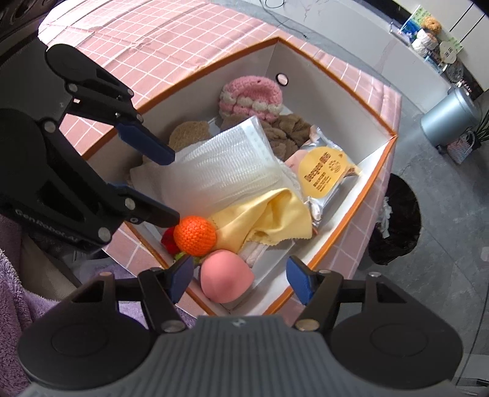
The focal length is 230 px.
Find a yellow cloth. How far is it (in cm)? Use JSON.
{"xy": [275, 216], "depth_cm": 22.0}
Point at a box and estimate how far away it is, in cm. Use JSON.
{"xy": [314, 94], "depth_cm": 28.9}
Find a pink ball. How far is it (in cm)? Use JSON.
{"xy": [226, 276], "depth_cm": 19.5}
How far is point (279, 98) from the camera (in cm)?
26.4
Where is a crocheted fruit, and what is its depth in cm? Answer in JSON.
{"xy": [194, 236], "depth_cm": 20.4}
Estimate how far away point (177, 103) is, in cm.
22.8
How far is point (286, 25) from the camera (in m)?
1.101
